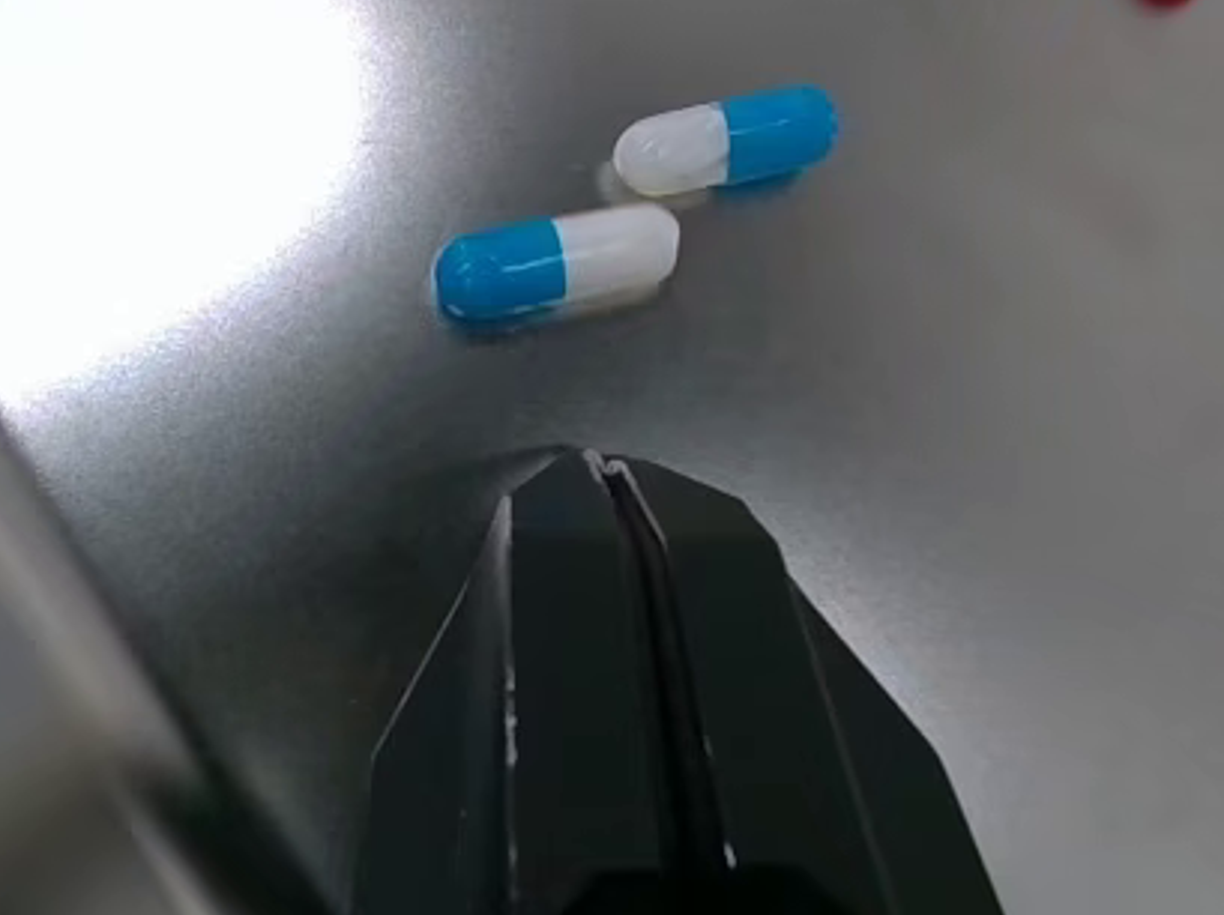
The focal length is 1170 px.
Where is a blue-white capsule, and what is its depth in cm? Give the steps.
Location: (764, 133)
Opposite edges: (614, 160), (835, 123)
Apparent size = √((835 - 614)² + (160 - 123)²) = 224 px
Physical size ≈ 2.1 cm
Distance from the camera = focal length × physical size / apparent size = 1170 × 2.1 / 224 = 11.0 cm
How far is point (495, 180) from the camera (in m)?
0.11
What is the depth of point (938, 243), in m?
0.12
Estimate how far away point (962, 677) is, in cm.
10.8
